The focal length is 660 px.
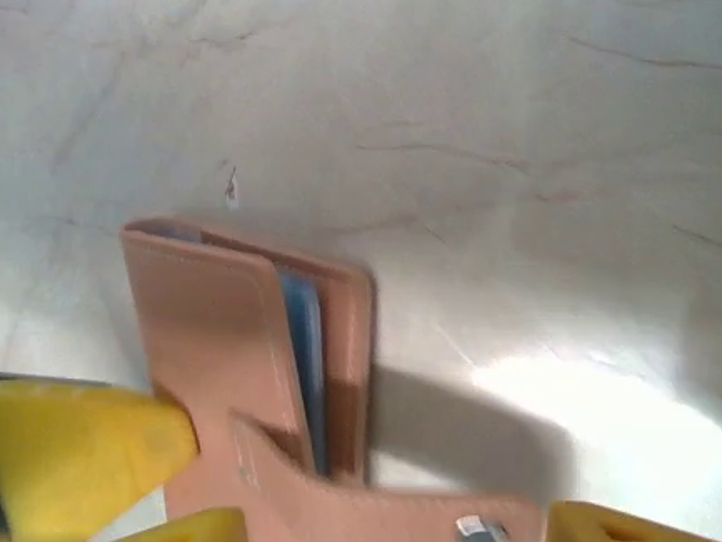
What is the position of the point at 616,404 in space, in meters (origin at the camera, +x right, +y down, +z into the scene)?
(0.046, 0.024, 0.114)

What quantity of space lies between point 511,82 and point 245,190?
0.250 feet

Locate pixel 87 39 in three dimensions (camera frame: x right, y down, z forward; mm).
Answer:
(-79, -67, 194)

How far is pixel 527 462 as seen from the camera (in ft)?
0.43

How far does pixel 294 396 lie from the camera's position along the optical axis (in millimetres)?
141

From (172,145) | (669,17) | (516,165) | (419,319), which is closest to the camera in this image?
(669,17)

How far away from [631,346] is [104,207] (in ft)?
0.55

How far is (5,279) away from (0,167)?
5.0 centimetres

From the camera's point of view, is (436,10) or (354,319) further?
(354,319)

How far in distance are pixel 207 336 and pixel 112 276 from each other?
0.08 metres

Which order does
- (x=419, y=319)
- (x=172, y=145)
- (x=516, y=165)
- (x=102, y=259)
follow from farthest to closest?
(x=102, y=259) → (x=172, y=145) → (x=419, y=319) → (x=516, y=165)

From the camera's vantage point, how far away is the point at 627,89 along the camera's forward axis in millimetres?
101

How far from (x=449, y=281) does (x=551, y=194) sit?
0.093 feet

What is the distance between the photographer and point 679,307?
0.340 feet

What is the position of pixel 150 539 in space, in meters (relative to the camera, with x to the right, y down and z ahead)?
(-0.026, 0.033, 0.080)

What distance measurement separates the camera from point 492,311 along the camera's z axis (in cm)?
12.7

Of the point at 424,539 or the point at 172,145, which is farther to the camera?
the point at 172,145

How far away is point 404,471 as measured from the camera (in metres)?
0.15

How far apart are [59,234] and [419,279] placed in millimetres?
156

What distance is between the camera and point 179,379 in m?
0.18

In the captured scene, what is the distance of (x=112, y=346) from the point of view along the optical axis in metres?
0.23

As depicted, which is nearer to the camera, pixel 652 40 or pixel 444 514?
pixel 652 40

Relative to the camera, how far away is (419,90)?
0.413ft
